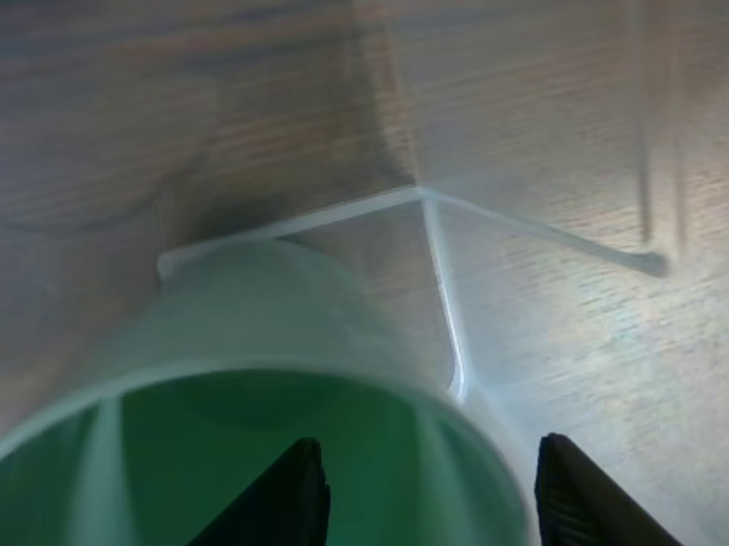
<question>Give the depth of the point at (71,132) relative to the camera. Use cm. Round it. Tell me briefly.</question>
<answer>About 14 centimetres.</answer>
<question>Give the depth of the point at (714,162) relative to the camera. Use cm. Round it. Tell me briefly.</question>
<answer>About 17 centimetres.</answer>
<question>Give the depth of the point at (14,311) relative to the camera. Use cm. Round it. Tell me briefly.</question>
<answer>About 15 centimetres.</answer>
